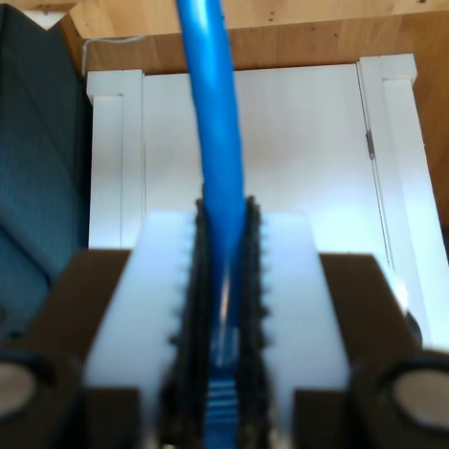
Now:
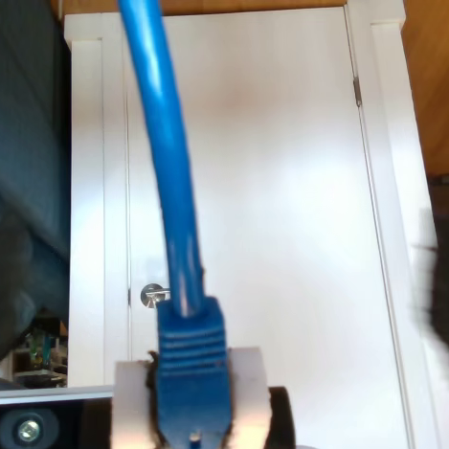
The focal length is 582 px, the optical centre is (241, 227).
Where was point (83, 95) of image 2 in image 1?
[103, 148]
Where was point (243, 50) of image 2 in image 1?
[258, 105]
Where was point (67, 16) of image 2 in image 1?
[90, 73]
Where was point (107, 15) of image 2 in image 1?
[128, 72]
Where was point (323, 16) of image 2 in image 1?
[336, 73]
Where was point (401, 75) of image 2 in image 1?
[414, 128]
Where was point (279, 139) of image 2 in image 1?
[293, 190]
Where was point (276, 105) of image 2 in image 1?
[290, 158]
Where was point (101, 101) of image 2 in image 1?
[121, 153]
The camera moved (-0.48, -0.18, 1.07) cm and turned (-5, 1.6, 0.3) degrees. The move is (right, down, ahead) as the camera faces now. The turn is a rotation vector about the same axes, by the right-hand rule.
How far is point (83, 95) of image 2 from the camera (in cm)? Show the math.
In image 1: (103, 148)
Lens distortion: small
Corrected for the turn = (103, 148) rotated by (5, -1.6, -0.3) degrees = (83, 96)
Disparity in y = 96 - 95 = 1 px, too small to triangulate
Depth by eye ≈ 150.7 cm
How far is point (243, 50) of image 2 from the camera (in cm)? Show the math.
In image 1: (258, 105)
Lens distortion: small
Corrected for the turn = (258, 105) rotated by (5, -1.6, -0.3) degrees = (241, 51)
Disparity in x = 241 - 243 = -2 px, too small to triangulate
Depth by eye ≈ 163.4 cm
